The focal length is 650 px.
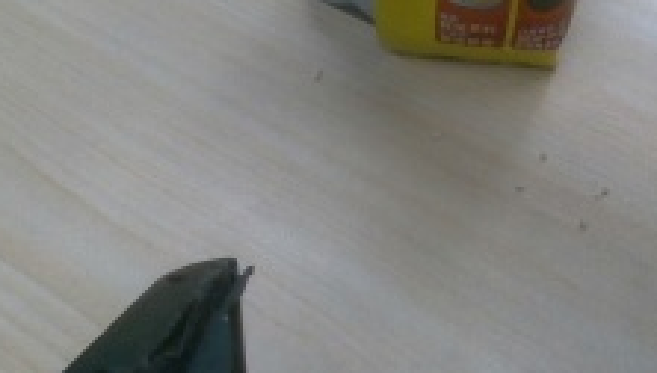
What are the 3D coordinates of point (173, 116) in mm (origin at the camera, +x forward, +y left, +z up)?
(171, 38, 17)

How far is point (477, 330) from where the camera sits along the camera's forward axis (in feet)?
0.42

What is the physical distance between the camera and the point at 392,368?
0.417 feet

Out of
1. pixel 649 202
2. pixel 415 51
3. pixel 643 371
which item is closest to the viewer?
pixel 643 371

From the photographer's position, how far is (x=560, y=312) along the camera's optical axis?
13.0 cm

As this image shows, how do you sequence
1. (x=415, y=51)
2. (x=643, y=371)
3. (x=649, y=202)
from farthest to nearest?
(x=415, y=51)
(x=649, y=202)
(x=643, y=371)

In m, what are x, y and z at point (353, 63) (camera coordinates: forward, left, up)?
(0.175, -0.007, 0.032)

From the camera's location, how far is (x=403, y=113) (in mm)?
164

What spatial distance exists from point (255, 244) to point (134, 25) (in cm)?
8.1

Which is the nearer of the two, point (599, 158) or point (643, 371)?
point (643, 371)

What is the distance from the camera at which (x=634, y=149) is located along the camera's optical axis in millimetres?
151

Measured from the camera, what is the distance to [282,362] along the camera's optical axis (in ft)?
0.43

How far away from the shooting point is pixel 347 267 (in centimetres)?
14.1

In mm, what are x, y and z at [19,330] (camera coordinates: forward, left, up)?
(141, 65, -31)

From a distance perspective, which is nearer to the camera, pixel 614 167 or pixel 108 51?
pixel 614 167

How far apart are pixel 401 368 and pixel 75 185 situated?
90 millimetres

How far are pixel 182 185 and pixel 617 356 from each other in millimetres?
105

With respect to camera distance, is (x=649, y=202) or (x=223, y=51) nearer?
(x=649, y=202)

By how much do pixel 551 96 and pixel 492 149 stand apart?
0.077ft

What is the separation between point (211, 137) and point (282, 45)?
0.04 meters

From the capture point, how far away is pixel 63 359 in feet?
0.45

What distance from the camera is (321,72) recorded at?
0.17 metres

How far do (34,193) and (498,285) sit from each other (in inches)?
4.35
